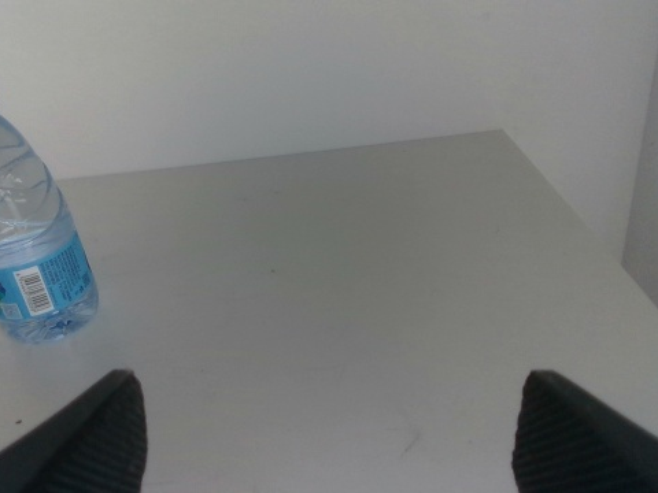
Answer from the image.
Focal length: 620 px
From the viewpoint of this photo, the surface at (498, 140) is 61.0 cm away.
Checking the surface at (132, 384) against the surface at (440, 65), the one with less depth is the surface at (132, 384).
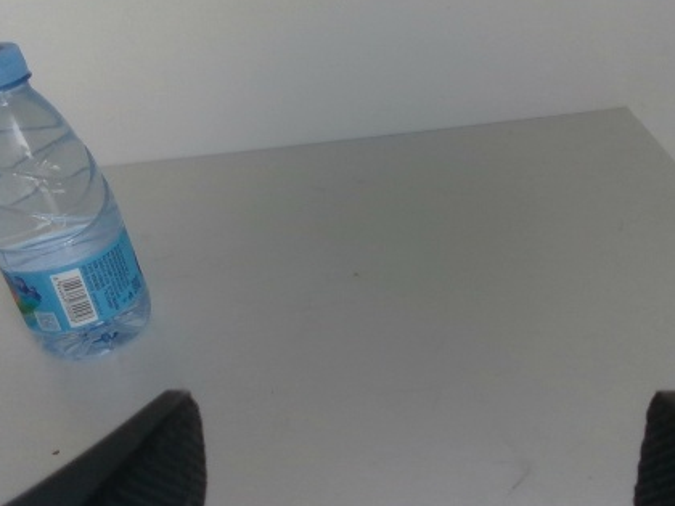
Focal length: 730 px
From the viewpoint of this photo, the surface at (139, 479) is 9.4 cm away.
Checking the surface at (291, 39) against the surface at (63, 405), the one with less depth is the surface at (63, 405).
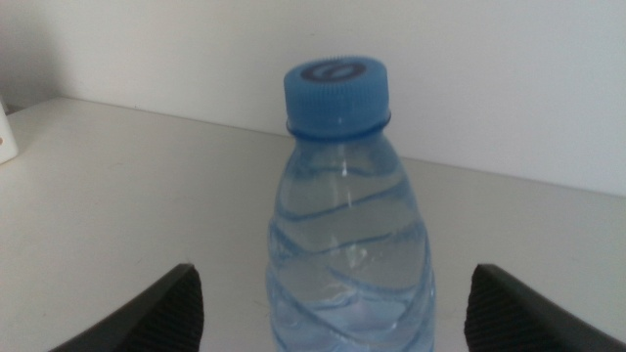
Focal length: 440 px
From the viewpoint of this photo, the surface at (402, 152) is 41.1 cm away.
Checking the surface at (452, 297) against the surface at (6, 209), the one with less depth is the surface at (452, 297).
